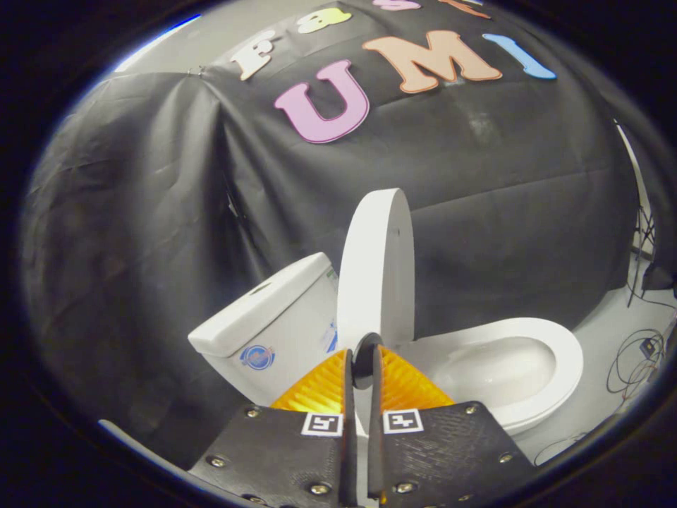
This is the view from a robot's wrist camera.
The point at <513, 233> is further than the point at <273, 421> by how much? Roughly 0.474 m
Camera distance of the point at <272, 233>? Roughly 0.768 m
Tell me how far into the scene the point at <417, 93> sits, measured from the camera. Roughly 0.501 m
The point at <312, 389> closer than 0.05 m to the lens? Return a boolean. False
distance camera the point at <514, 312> Roughly 0.601 m
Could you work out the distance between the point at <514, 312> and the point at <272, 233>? Roughly 0.894 m
